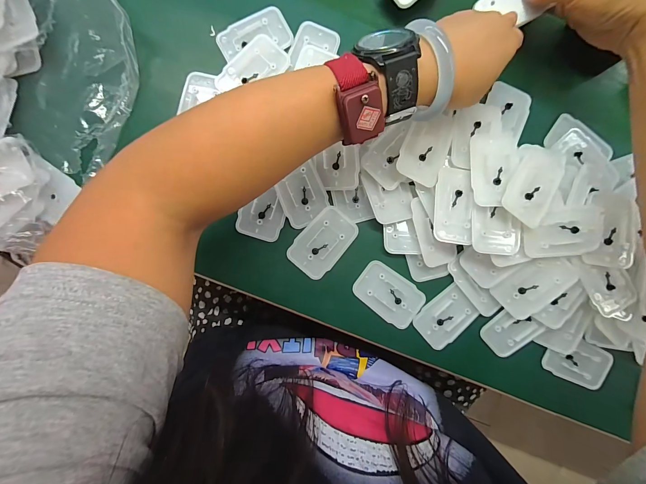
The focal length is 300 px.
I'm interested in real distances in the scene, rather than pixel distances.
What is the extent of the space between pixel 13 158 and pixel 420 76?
13.15 inches

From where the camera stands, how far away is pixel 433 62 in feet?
0.65

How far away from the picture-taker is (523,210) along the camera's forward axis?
260 millimetres

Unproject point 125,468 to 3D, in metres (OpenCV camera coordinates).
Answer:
(-0.084, 0.097, 0.127)

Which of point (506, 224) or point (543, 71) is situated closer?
point (506, 224)

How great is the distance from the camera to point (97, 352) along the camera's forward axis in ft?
0.41

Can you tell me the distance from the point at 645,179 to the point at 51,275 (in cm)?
39.4

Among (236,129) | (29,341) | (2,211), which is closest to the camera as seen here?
(29,341)

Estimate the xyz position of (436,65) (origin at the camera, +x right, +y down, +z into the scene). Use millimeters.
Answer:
(76, -119, 199)

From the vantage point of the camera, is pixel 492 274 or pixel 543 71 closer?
pixel 492 274

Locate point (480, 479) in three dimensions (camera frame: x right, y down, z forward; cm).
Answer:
(10.9, 16.4, 20.4)

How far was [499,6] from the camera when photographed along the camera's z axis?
0.30 meters

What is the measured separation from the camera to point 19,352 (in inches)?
4.60

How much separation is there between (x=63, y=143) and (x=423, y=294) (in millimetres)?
381

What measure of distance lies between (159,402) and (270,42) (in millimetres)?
306

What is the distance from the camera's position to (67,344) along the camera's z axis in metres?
0.12

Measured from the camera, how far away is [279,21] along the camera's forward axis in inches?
11.54

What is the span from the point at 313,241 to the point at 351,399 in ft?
0.46

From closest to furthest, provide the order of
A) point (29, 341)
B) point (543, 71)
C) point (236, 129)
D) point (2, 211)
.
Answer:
1. point (29, 341)
2. point (236, 129)
3. point (2, 211)
4. point (543, 71)

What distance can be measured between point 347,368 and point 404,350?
0.260 feet

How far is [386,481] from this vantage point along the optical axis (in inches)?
7.34

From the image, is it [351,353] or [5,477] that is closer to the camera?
[5,477]

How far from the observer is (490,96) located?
0.992 feet
